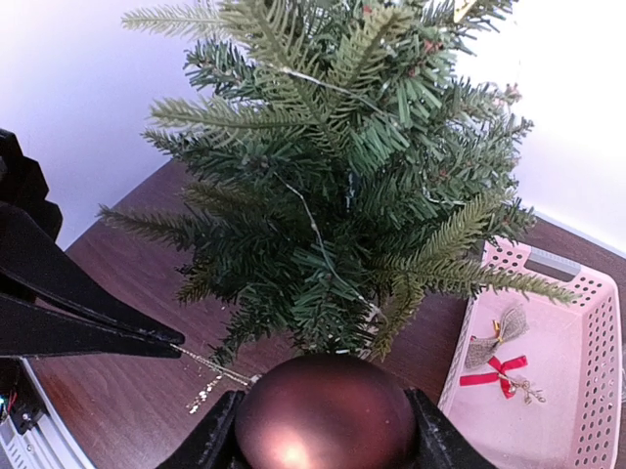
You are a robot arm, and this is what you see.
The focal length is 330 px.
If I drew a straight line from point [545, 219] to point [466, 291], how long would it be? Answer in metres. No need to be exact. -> Estimated: 0.50 metres.
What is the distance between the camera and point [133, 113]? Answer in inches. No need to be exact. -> Maybe 23 inches.
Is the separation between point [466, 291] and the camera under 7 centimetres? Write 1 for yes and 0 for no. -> 0
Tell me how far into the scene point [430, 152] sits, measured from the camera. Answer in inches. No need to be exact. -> I'd estimate 6 inches.
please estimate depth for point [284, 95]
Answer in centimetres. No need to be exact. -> 13 centimetres, roughly.
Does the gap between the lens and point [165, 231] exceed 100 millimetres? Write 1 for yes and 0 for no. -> 1
